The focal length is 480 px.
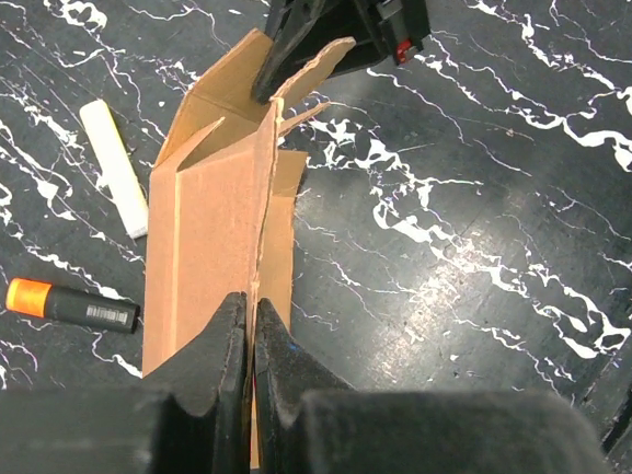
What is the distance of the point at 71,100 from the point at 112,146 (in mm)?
65

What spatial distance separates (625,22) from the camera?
0.43 m

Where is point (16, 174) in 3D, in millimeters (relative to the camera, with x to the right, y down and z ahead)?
(-257, -54, 378)

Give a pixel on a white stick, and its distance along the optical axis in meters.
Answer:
(114, 166), 0.371 meters

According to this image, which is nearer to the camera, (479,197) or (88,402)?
(88,402)

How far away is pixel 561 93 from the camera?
0.42 meters

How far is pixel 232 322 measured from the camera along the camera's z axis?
4.44 inches

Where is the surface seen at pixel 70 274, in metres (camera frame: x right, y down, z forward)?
(-0.204, 0.031, 0.371)

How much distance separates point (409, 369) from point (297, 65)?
0.805 ft

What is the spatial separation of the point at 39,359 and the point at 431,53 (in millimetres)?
414

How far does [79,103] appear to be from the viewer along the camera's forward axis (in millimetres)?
389

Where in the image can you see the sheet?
(252, 309)

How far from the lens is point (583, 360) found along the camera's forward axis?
39.1 cm

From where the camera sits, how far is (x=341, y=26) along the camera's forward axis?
242mm

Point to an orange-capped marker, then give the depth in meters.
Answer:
(69,304), 0.354 meters

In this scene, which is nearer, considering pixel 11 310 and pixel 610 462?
pixel 11 310

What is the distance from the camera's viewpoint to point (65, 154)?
38.3 cm

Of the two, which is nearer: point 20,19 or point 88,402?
point 88,402

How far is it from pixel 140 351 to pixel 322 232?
0.18 metres

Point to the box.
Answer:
(217, 221)

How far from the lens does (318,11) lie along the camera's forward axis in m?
0.22
